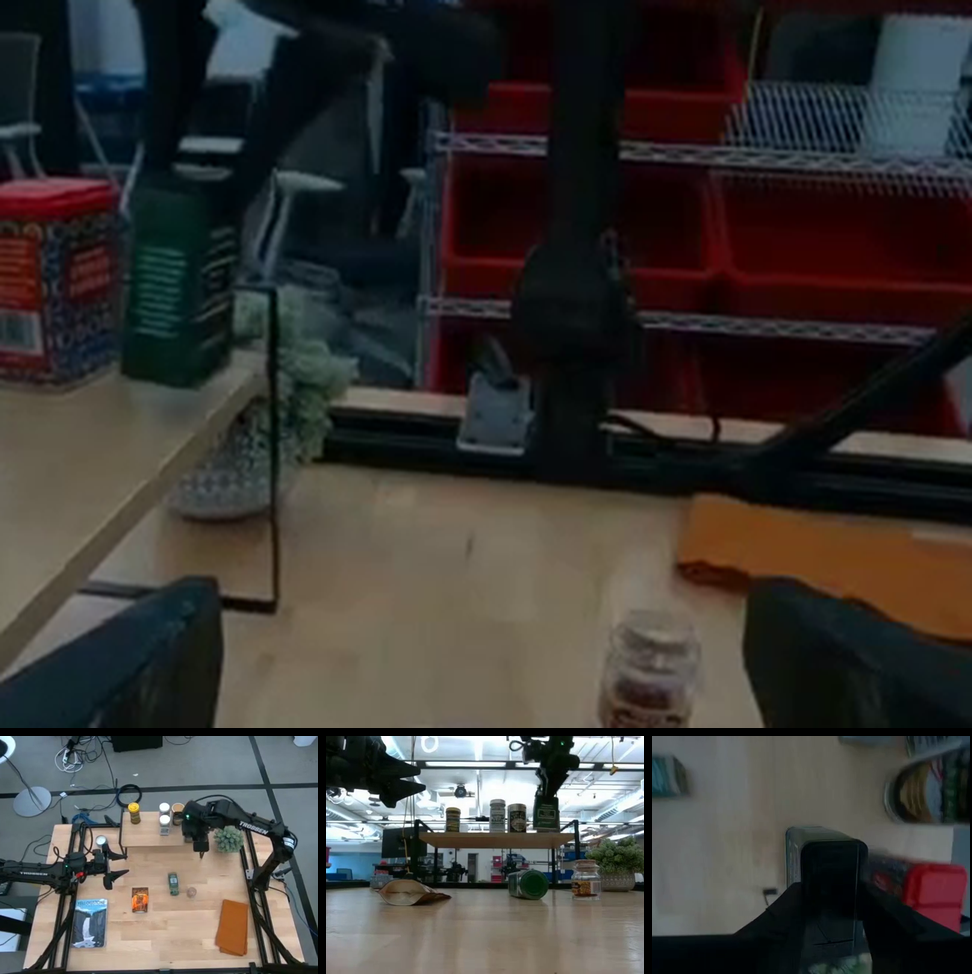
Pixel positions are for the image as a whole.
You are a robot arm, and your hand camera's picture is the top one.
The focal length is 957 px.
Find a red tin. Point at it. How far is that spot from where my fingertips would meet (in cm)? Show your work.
Where the fingertips would meet: pixel (489, 622), depth ~ 11.0 cm
Red tin: pixel (46, 281), depth ~ 38.7 cm
Forward = object depth - fingertip depth = 38.7 - 11.0 = 27.7 cm
Right of the fingertips ~ -15.5 cm
Down from the fingertips ~ -8.9 cm
Distance = sqrt(forward**2 + right**2 + down**2) = sqrt(27.7**2 + (-15.5)**2 + (-8.9)**2) = 33.0 cm
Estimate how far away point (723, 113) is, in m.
1.933
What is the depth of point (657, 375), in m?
2.060
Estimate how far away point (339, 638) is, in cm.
50.5
